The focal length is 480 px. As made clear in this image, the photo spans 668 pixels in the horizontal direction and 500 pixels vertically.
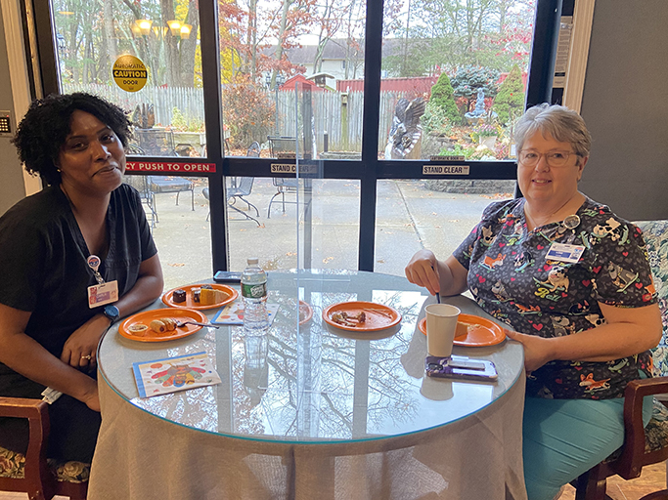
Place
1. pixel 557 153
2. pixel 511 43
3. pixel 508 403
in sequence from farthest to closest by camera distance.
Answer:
pixel 511 43 → pixel 557 153 → pixel 508 403

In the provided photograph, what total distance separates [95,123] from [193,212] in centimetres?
119

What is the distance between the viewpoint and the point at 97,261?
1484mm

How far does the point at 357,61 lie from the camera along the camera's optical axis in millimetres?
2445

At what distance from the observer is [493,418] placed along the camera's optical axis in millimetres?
1054

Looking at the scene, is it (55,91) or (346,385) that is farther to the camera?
(55,91)

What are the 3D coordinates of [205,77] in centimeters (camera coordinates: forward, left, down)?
(247, 66, -89)

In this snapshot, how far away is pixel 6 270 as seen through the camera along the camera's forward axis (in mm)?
1248

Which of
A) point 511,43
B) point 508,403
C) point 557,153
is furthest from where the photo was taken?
point 511,43

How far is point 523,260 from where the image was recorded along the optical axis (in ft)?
4.94

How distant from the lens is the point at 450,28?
244cm

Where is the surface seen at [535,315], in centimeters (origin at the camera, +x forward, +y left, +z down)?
(147, -61, 20)

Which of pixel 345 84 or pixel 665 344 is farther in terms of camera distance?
pixel 345 84

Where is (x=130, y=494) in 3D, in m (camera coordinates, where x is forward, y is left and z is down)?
(1.06, 0.45, 0.54)

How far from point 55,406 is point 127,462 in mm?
410

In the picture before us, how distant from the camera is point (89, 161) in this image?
1477mm

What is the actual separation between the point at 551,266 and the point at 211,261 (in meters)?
1.91

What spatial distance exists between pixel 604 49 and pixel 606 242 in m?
1.40

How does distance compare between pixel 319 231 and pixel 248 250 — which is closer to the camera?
pixel 319 231

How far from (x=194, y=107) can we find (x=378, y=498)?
217 centimetres

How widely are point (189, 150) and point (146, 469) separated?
1914 millimetres

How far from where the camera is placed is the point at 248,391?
1085 millimetres

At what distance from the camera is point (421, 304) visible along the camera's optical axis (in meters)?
1.63
